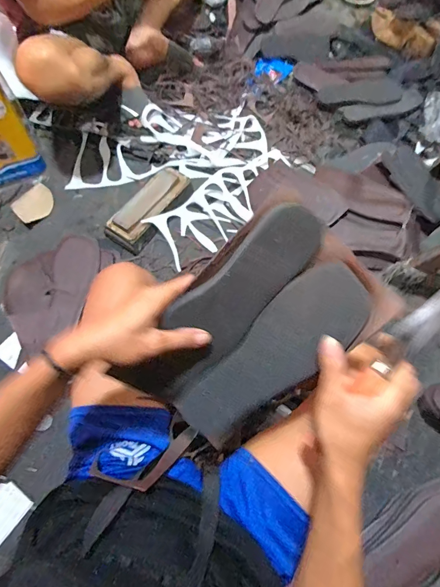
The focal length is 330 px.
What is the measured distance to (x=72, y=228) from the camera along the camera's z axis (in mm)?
852

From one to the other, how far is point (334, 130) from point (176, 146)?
19.25 inches

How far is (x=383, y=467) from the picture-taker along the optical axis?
640 millimetres

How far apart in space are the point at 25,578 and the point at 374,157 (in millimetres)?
1116

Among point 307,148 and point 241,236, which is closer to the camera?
point 241,236

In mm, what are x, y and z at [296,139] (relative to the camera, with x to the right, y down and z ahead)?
(234, -465, 1015)

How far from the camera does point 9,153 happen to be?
88.6cm

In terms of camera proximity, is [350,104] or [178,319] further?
[350,104]

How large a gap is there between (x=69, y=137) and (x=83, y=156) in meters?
0.079

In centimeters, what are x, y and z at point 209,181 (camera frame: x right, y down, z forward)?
(-2.4, -28.1, 85.7)

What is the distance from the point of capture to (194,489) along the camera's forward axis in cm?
43.3

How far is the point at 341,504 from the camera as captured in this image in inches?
12.15

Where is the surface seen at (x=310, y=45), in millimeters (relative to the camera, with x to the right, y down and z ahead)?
(303, -823, 1126)

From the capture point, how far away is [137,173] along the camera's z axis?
954 mm

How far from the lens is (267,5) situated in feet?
3.533

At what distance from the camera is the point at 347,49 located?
3.706 ft

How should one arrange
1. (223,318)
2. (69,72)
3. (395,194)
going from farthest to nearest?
(395,194)
(69,72)
(223,318)

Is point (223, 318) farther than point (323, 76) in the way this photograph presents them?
No

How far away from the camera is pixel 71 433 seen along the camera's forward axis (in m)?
0.475

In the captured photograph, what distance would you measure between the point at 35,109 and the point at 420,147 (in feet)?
3.742

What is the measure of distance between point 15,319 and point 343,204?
2.572ft

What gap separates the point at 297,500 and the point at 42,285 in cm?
63.9

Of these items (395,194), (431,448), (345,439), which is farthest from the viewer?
(395,194)
